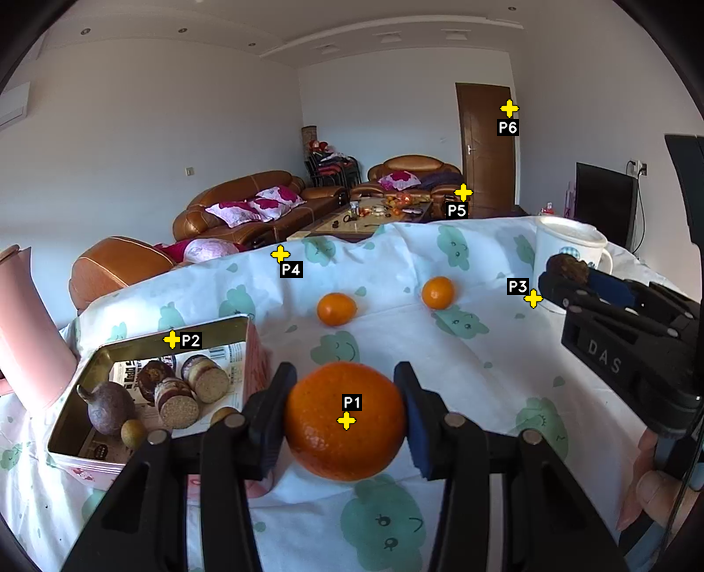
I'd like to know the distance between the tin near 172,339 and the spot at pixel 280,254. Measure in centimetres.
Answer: 15.8 cm
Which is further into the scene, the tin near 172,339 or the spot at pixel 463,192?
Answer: the spot at pixel 463,192
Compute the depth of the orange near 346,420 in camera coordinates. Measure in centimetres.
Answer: 8.0 cm
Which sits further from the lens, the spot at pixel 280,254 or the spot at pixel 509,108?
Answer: the spot at pixel 509,108
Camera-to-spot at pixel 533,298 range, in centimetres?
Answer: 27.6 cm
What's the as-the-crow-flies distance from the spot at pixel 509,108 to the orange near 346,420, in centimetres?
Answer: 478.0 cm
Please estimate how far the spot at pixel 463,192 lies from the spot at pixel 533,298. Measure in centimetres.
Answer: 318.2 cm
